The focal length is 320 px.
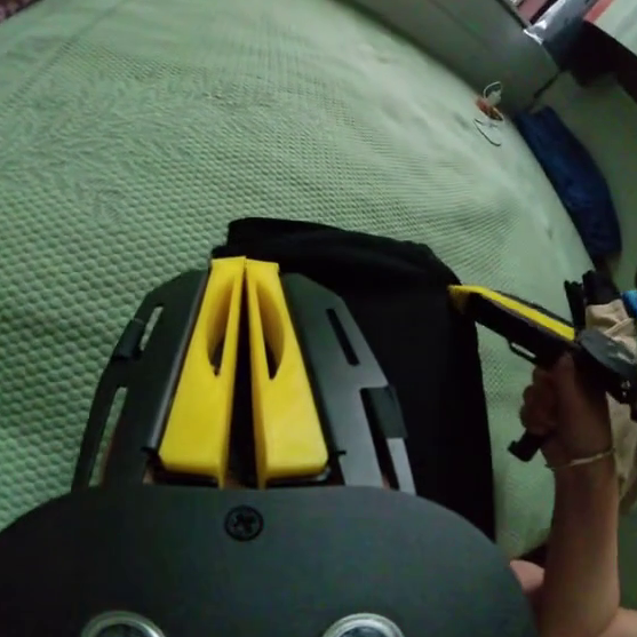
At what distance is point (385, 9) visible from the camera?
115.3 cm

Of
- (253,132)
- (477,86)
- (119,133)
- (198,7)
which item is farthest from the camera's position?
(477,86)

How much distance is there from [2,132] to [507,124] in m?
2.05

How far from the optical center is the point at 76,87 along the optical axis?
0.22 meters

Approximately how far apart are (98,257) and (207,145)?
0.554 ft

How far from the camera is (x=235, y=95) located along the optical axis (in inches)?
13.21

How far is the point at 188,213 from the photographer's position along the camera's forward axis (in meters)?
0.24

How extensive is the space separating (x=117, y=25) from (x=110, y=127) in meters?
0.27

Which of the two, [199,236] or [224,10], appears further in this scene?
[224,10]

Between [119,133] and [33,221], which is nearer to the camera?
[33,221]

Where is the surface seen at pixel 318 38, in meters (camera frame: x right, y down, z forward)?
(0.036, -0.647, 0.575)

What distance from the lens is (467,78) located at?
1456 mm

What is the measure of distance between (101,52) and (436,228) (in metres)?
0.54

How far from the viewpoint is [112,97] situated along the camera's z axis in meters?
0.24

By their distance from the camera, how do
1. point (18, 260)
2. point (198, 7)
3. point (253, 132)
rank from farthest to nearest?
point (198, 7) > point (253, 132) > point (18, 260)

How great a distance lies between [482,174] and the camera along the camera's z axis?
0.72m

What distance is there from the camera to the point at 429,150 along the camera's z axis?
1.904 ft

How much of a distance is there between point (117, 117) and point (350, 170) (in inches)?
11.38

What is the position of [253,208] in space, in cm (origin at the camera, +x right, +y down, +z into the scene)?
(-5.9, -10.2, 28.2)

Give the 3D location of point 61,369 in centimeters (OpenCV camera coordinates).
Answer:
(-16.8, 4.0, 16.7)

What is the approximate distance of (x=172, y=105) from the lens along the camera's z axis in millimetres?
280

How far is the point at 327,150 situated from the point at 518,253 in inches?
20.28
